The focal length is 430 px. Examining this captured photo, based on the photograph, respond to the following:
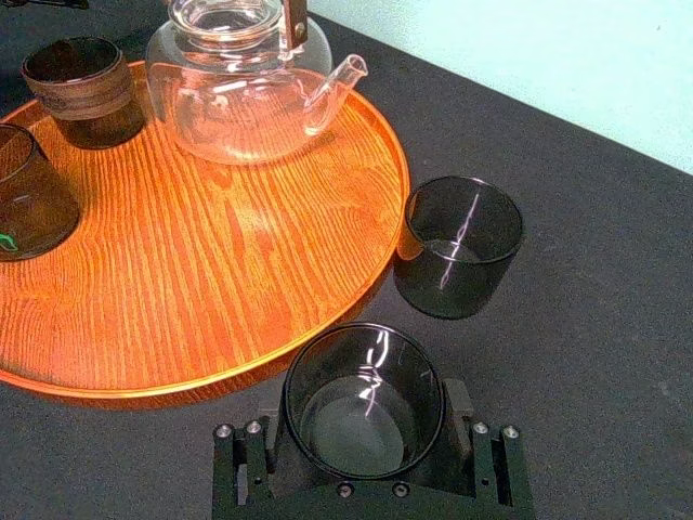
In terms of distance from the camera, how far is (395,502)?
119mm

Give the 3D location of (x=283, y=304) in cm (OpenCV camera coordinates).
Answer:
(-4.0, 2.3, 25.9)

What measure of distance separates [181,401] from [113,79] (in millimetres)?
245

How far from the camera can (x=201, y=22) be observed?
0.922 ft

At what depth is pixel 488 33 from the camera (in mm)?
389

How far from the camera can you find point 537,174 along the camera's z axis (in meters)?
0.335

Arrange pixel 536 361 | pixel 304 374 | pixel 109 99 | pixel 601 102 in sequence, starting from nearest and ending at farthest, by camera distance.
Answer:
pixel 304 374, pixel 536 361, pixel 109 99, pixel 601 102

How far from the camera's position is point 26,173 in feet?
0.802

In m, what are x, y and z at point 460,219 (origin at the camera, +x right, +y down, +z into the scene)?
(0.072, -0.030, 0.275)

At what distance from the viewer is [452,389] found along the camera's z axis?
0.566ft

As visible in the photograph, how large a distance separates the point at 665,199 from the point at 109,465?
40.3 centimetres

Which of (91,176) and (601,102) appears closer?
(91,176)

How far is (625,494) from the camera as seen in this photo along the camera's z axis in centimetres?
20.1

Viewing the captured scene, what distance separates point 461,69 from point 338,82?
209 mm

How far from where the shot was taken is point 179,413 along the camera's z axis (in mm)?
221

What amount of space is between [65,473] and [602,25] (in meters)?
0.458

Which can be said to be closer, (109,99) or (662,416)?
(662,416)
